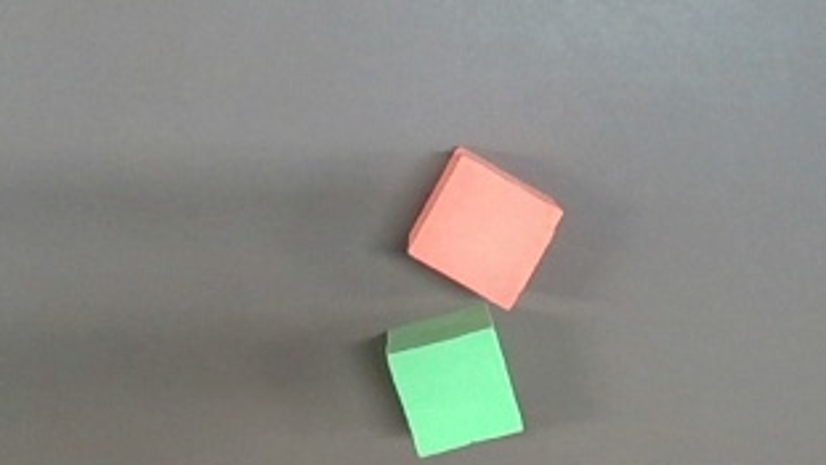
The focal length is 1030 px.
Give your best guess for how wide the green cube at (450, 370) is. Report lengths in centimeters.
5.7 centimeters
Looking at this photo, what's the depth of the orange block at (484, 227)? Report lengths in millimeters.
529 millimeters
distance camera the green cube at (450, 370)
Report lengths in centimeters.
54.2 centimeters
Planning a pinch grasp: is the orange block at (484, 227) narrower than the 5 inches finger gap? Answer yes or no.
yes
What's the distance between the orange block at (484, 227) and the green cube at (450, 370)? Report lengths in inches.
3.1 inches
